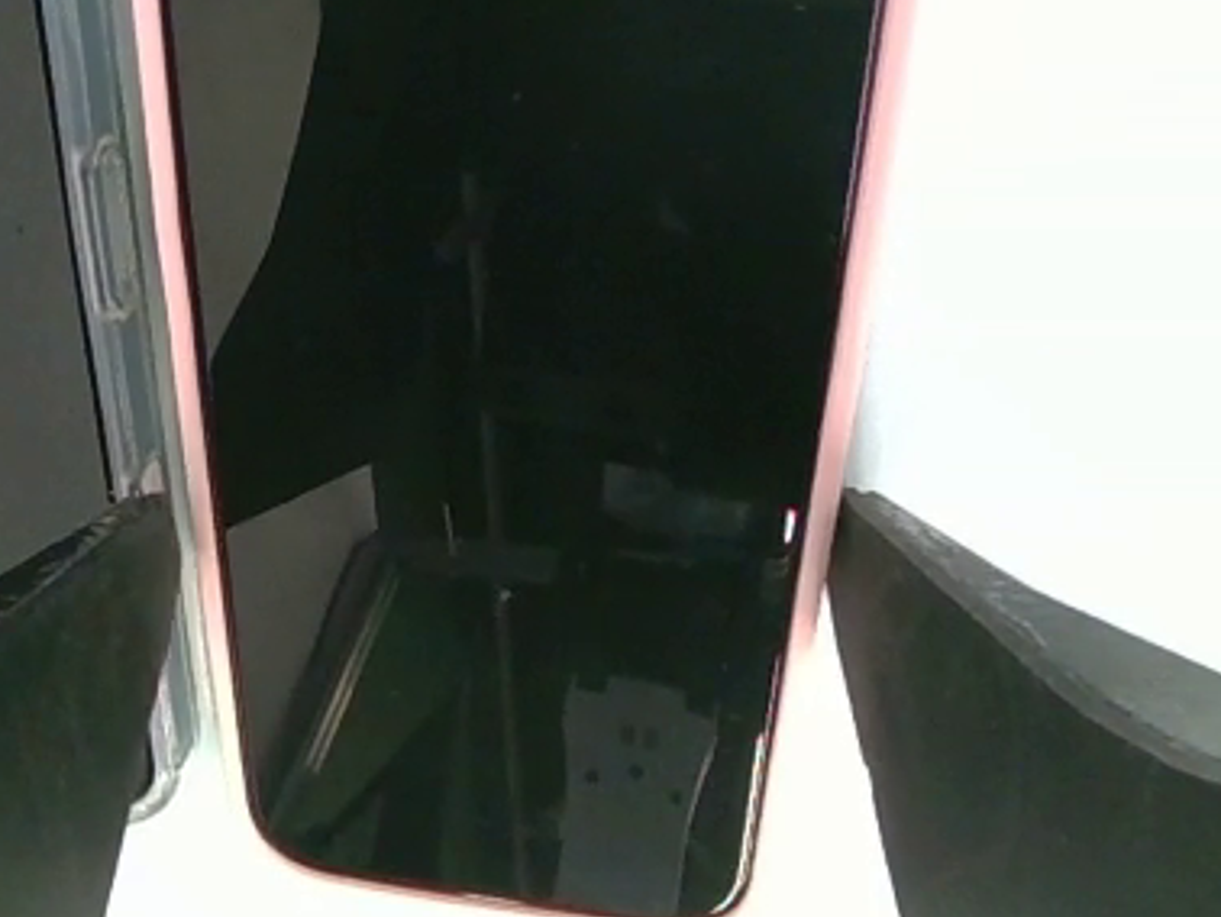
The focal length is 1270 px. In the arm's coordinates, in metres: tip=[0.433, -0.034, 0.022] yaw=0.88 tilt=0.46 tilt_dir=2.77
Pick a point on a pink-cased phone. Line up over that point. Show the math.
Pink-cased phone: at (508, 318)
Where the gripper would land: (502, 508)
Offset right in the picture ≈ 0.003 m
Offset up in the picture ≈ 0.028 m
Picture right, in the arm's axes = (cos(yaw), sin(yaw)) = (cos(0.88), sin(0.88)) = (0.637, 0.771)
Picture up, in the arm's axes = (-sin(yaw), cos(yaw)) = (-0.771, 0.637)
Move = offset right × picture right + offset up × picture up = 0.003 × (0.637, 0.771) + 0.028 × (-0.771, 0.637) = (-0.020, 0.020) m
Target = tip + move = (0.433, -0.034) + (-0.020, 0.020) = (0.413, -0.014) m
Distance to move = √((-0.020)² + 0.020²) = 0.028 m
Lined up before moving (within 0.02 m)? 0.028 ≥ 0.02, so no
